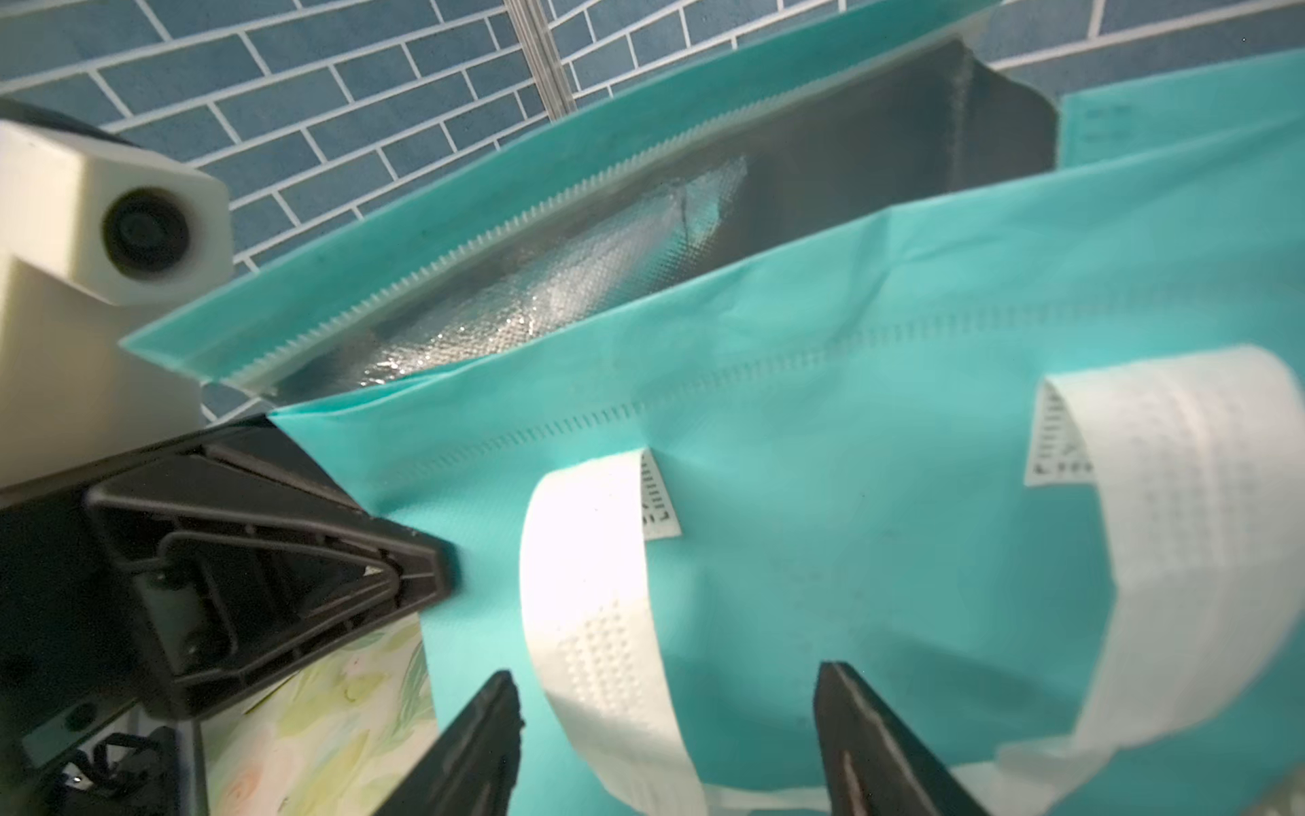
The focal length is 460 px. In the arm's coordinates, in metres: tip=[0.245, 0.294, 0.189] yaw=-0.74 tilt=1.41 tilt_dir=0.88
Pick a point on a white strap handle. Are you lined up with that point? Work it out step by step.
White strap handle: at (1189, 426)
Spot straight below the gripper: (661, 684)
Offset right in the image ≈ 0.090 m
Offset up in the image ≈ 0.007 m
Image right, in the arm's axes = (cos(yaw), sin(yaw)) = (cos(-0.74), sin(-0.74)) = (0.738, -0.674)
Image up, in the arm's axes = (-sin(yaw), cos(yaw)) = (0.674, 0.738)
Move = offset right * image right + offset up * image up = 0.090 * (0.738, -0.674) + 0.007 * (0.674, 0.738) = (0.071, -0.055) m
New position = tip + move = (0.245, 0.294) + (0.071, -0.055) = (0.316, 0.239) m
Length of the move = sqrt(0.071^2 + (-0.055)^2) = 0.090 m
Lined up (within 0.02 m)? 0.090 >= 0.02, so no
